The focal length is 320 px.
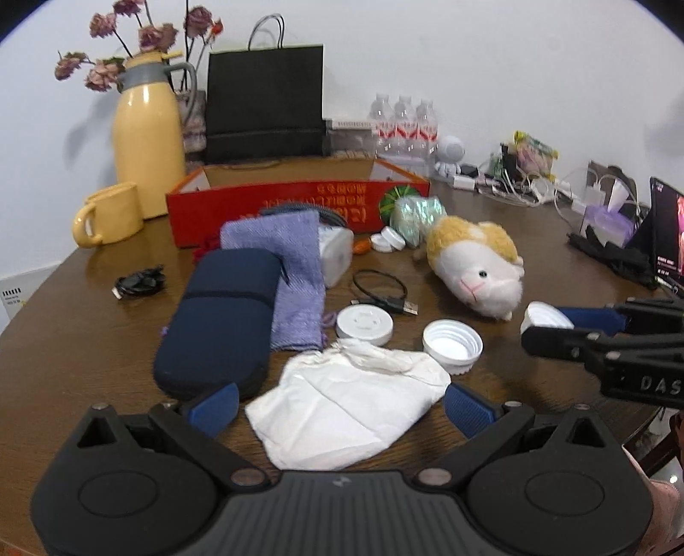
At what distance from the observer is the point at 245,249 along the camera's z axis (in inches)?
10.12

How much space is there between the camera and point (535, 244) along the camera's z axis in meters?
0.426

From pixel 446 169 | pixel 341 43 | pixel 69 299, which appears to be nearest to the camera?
pixel 69 299

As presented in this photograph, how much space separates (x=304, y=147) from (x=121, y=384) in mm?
611

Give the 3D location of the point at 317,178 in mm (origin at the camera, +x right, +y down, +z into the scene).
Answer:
(-47, -244, 557)

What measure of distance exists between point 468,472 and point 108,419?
9.9cm

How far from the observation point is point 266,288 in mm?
222

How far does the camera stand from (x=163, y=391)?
6.43 inches

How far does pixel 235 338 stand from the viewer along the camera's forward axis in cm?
18.1

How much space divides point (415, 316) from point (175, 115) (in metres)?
0.530

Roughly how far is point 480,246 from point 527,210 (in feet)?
1.676

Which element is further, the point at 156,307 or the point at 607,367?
the point at 156,307

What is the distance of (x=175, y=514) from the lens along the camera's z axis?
0.142 feet

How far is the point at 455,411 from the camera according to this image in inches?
4.98

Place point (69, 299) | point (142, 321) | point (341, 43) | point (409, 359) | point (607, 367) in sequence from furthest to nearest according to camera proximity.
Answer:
point (341, 43)
point (69, 299)
point (142, 321)
point (409, 359)
point (607, 367)

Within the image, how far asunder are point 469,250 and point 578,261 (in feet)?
0.949

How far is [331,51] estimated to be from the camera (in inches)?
23.52

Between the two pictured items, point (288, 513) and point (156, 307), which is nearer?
point (288, 513)

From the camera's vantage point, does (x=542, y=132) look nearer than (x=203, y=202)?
No

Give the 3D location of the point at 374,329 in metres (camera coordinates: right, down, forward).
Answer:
(0.022, 0.015, 0.222)

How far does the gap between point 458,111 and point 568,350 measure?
33.84 inches

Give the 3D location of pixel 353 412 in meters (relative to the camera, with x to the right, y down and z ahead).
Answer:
(0.006, 0.054, 0.161)

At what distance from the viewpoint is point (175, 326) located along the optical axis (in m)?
0.183
